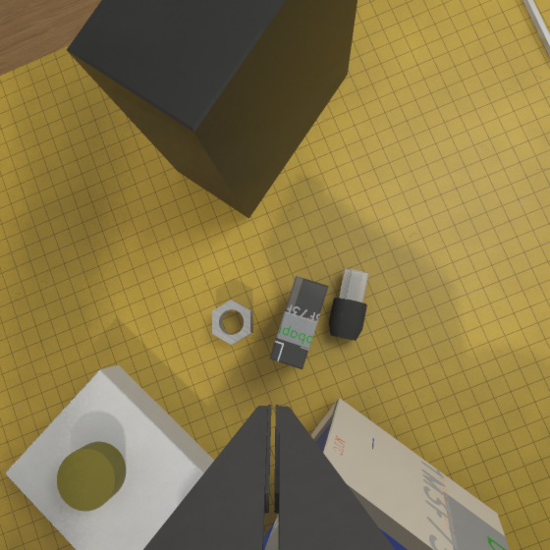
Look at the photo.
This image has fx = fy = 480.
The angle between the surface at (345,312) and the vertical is 87°.
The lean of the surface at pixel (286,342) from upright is 90°.
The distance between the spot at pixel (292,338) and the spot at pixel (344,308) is 46 mm.
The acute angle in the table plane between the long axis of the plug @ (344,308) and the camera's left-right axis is 78°.
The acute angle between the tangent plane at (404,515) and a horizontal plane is 74°.
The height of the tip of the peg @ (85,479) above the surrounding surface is 13 mm.
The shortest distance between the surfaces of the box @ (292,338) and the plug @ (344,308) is 4 mm.
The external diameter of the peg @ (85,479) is 27 mm.
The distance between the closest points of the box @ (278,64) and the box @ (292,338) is 43 mm.
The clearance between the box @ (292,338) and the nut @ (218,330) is 15 mm.
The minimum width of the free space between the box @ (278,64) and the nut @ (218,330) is 43 mm.
